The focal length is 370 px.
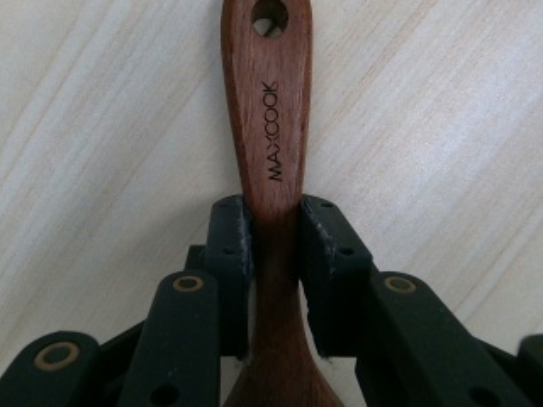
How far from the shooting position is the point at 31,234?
0.350 ft

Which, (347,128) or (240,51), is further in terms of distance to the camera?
(347,128)

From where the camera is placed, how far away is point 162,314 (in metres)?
0.060

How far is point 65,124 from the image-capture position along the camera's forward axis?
10.4 cm

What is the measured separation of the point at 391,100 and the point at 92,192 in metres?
0.093

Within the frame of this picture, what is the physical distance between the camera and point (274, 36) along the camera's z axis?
3.54 inches

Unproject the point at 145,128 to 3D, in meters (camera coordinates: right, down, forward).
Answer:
(-0.037, -0.022, 0.106)

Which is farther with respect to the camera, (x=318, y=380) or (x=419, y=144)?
(x=419, y=144)

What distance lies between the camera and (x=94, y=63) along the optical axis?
0.335 feet

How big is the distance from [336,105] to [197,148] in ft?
0.140

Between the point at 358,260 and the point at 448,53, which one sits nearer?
the point at 358,260

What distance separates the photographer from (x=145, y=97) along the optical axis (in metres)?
0.105

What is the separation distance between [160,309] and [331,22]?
0.298ft

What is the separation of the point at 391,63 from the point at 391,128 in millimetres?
18

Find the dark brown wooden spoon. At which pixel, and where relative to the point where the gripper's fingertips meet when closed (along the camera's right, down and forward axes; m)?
[270, 153], offset (0.000, -0.019, -0.027)

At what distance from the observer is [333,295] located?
0.074 metres

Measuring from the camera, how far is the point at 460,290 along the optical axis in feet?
0.395

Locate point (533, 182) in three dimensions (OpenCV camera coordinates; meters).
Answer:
(0.079, -0.006, 0.118)
